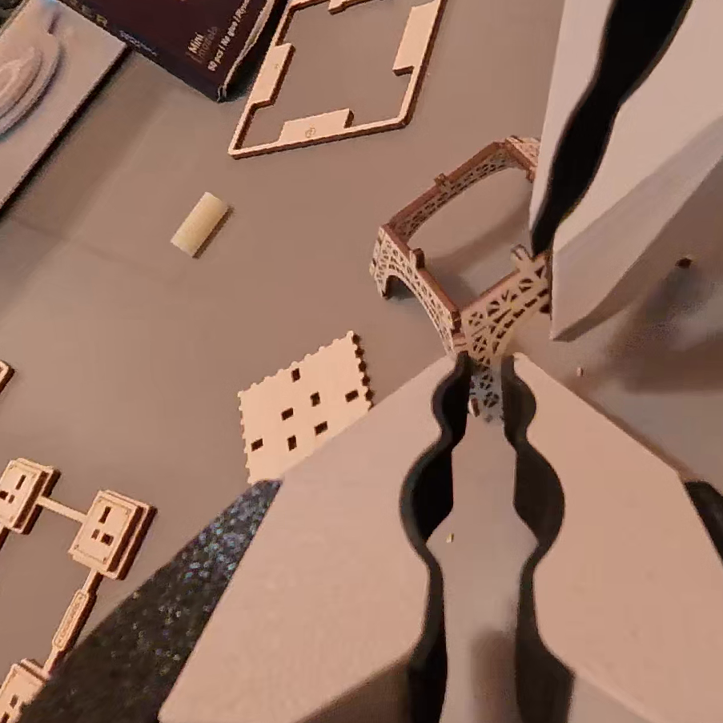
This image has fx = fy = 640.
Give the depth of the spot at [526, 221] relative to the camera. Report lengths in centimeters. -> Somewhere near 19.7 cm.
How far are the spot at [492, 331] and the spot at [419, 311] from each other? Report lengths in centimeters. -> They're about 6.2 cm apart.
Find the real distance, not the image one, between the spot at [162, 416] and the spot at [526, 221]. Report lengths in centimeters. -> It comes to 14.6 cm.
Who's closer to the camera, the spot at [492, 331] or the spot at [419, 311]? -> The nearer one is the spot at [492, 331].
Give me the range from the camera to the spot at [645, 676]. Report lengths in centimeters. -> 6.1 cm from the camera.
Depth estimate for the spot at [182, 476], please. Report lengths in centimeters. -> Somewhere near 22.9 cm.
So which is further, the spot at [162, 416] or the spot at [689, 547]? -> That's the spot at [162, 416].
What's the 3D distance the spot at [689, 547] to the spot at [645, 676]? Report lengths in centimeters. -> My estimate is 2.2 cm.
